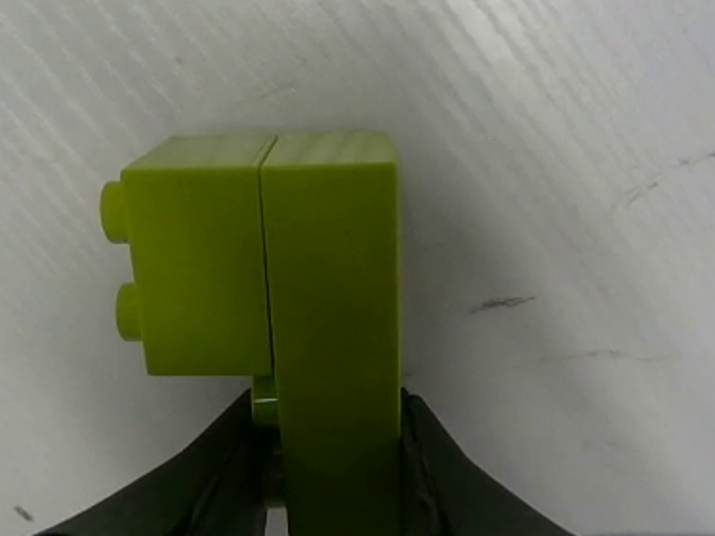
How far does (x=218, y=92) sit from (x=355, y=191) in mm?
44

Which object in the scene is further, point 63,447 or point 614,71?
point 63,447

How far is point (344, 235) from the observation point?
0.349 ft

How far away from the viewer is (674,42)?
13.3 cm

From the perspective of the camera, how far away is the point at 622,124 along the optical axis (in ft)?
0.45

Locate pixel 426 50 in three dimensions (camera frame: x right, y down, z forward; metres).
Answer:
(0.012, -0.038, 0.133)

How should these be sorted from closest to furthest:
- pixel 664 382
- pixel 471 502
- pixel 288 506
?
pixel 471 502, pixel 288 506, pixel 664 382

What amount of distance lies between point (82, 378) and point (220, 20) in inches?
2.95

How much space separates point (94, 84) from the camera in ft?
0.44

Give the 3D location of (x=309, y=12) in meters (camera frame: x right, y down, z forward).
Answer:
(-0.008, -0.044, 0.132)

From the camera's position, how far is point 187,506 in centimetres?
8.7

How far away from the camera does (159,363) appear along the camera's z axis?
112 millimetres

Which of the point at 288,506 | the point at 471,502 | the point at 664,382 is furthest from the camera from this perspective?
the point at 664,382

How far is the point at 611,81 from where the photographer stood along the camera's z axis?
13.5 cm

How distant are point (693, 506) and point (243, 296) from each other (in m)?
0.12

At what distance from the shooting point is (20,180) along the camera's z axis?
0.14 m

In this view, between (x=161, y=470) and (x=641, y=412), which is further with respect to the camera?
(x=641, y=412)

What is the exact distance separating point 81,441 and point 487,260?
92 millimetres

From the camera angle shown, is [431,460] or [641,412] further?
[641,412]

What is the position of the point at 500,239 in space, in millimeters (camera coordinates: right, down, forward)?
(27, -5, 143)

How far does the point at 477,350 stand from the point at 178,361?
0.06 m

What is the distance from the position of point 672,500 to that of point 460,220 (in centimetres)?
8.0

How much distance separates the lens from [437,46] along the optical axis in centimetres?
13.3
